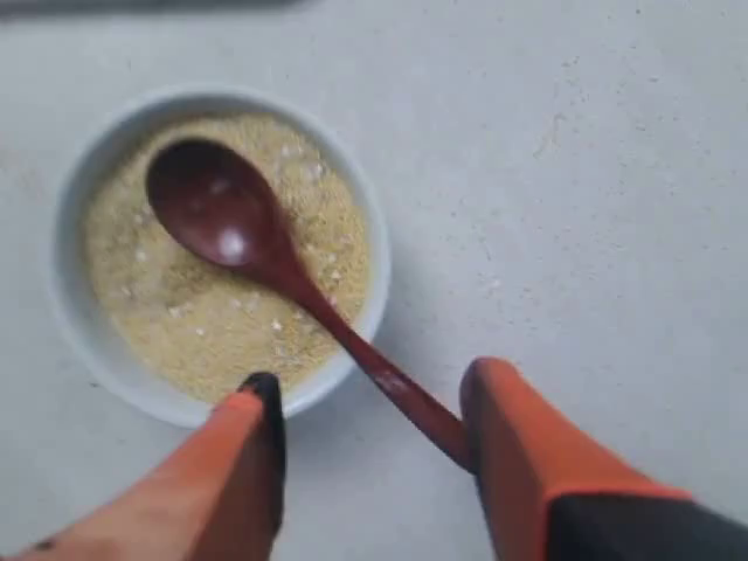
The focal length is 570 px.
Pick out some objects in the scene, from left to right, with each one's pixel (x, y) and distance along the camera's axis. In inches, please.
1. white bowl: [87, 327]; 8.6 in
2. yellow grain powder: [202, 327]; 9.0 in
3. dark red spoon: [210, 199]; 8.4 in

